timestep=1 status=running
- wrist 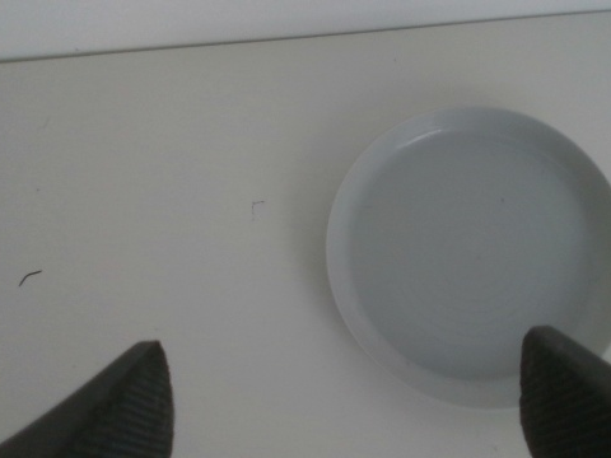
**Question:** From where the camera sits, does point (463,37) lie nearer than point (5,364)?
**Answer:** no

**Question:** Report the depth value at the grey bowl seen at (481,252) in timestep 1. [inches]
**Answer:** 15 inches

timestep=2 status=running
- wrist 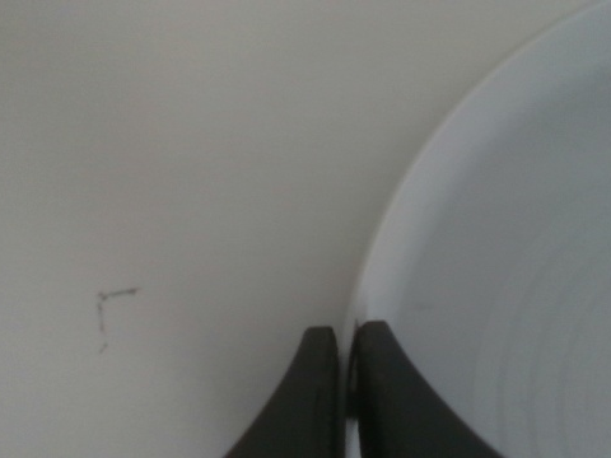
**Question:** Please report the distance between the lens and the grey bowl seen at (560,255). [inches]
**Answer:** 5 inches

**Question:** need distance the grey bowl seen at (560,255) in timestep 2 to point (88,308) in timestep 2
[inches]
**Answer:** 4 inches

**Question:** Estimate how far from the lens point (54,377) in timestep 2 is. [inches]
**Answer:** 5 inches

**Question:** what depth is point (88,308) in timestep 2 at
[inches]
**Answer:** 5 inches

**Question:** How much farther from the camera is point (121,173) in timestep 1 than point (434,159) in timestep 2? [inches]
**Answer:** 10 inches

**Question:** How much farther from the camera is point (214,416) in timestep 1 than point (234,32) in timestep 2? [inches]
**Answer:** 8 inches

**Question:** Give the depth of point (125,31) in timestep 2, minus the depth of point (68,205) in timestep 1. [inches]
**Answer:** -10 inches

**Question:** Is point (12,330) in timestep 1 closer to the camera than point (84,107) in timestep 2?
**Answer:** no

